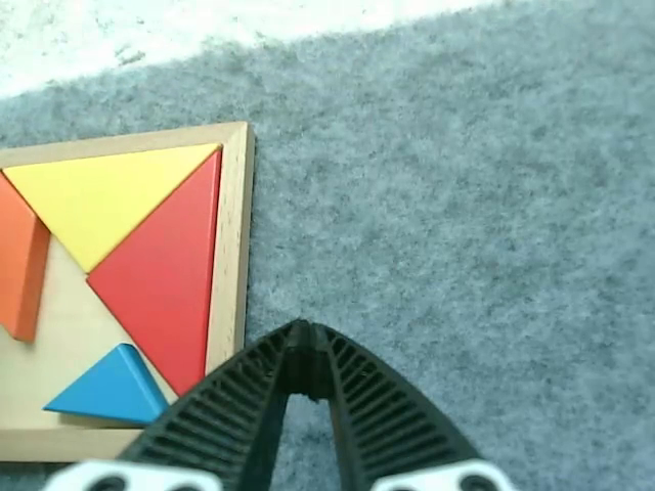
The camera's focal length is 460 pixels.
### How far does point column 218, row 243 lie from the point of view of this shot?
It's roughly 164 mm from the lens.

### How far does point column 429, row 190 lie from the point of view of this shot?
It's roughly 165 mm from the lens.

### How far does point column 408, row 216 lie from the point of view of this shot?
It's roughly 163 mm from the lens.

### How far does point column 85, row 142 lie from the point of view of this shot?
It's roughly 190 mm from the lens.

